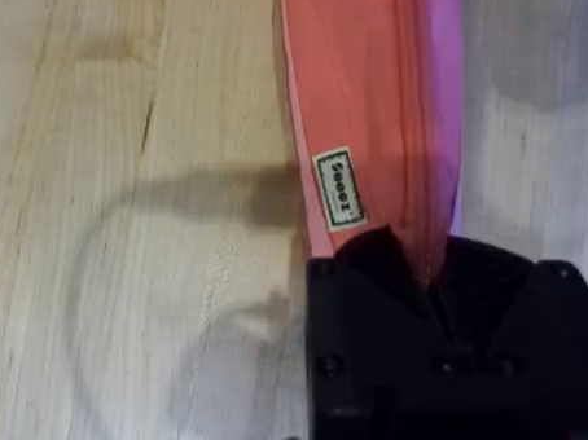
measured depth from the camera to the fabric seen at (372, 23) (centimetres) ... 19.7
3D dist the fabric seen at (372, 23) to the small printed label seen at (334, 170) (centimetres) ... 6.4
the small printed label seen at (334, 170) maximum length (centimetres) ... 3.6
